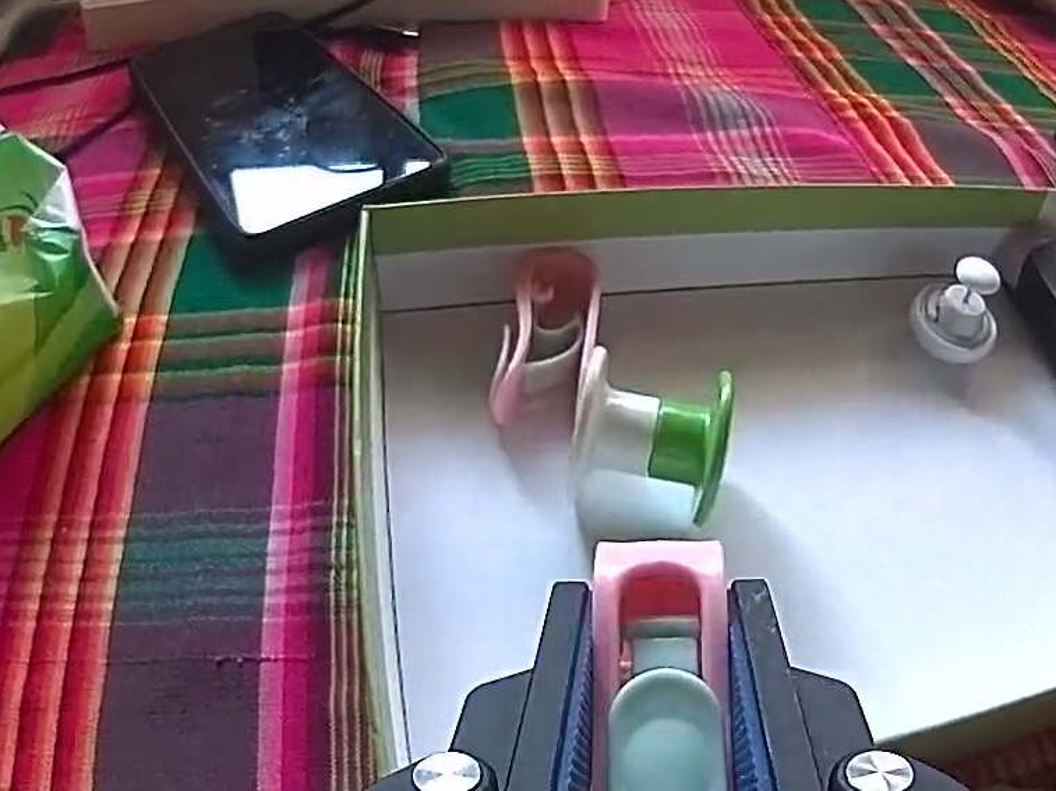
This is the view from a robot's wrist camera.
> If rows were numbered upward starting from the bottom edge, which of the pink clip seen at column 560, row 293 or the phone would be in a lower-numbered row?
the pink clip
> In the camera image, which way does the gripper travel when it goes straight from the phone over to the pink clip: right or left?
right
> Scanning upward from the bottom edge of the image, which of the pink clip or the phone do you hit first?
the pink clip
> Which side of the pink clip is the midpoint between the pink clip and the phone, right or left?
left
